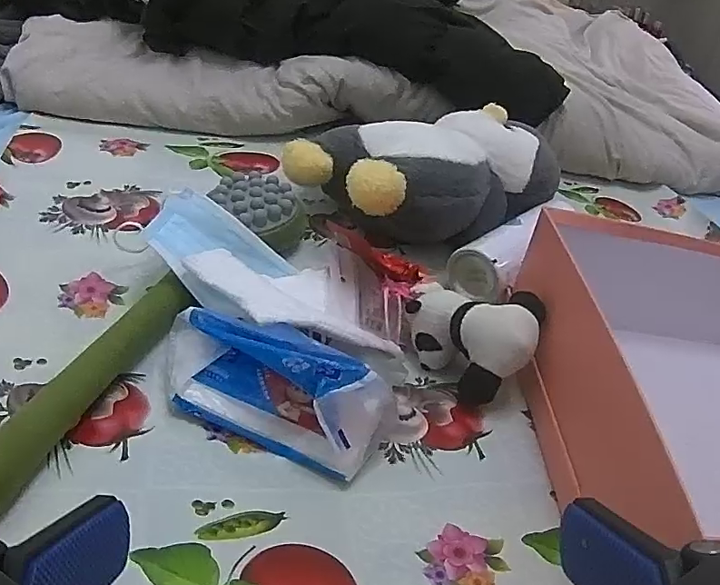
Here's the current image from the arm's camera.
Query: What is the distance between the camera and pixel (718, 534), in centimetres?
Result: 46.6 cm
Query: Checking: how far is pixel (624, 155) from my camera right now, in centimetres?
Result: 95.7 cm
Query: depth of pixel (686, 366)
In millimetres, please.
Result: 633 mm
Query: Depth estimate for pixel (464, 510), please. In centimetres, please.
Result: 45.1 cm
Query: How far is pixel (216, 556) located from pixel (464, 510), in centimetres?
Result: 17.3 cm
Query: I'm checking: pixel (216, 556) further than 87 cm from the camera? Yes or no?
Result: no
